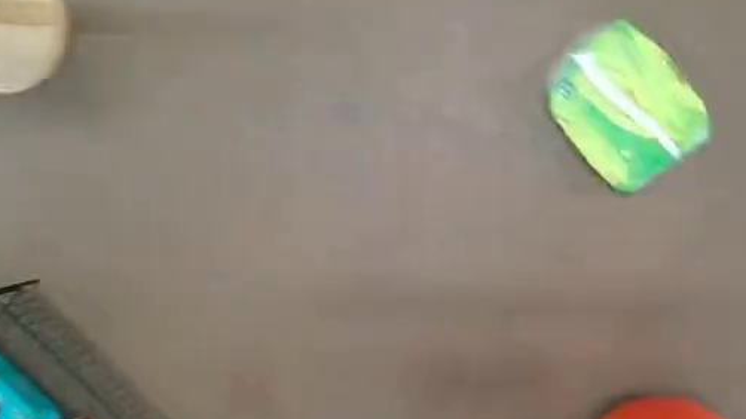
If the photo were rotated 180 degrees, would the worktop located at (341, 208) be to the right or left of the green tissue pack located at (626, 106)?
right
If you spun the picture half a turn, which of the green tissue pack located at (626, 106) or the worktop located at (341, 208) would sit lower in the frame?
the green tissue pack
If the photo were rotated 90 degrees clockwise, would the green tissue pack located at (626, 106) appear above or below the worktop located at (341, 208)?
below
